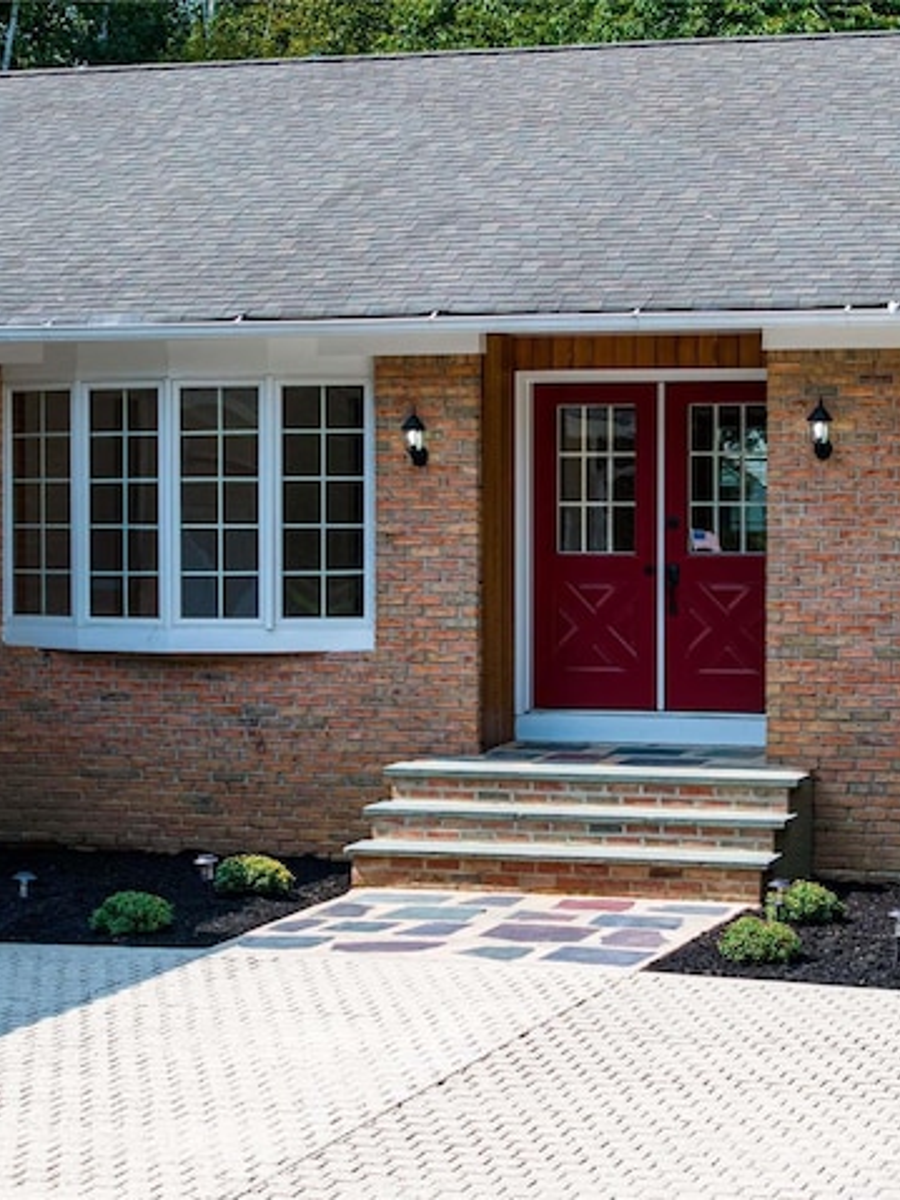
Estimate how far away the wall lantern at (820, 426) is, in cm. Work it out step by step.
Edges: (818, 400), (824, 460)
Real size ~ 33.9 cm
Size in the image = sqrt((824 - 818)**2 + (460 - 400)**2) = 60 px
Focal length ~ 2370 px
Distance from the camera = focal length * real size / size in the image = 2370 * 33.9 / 60 = 1339.0 cm
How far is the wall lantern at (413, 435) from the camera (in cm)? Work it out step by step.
Edges: (410, 411), (421, 467)
Real size ~ 33.4 cm
Size in the image = sqrt((421 - 410)**2 + (467 - 411)**2) = 57 px
Distance from the camera = focal length * real size / size in the image = 2370 * 33.4 / 57 = 1388.7 cm
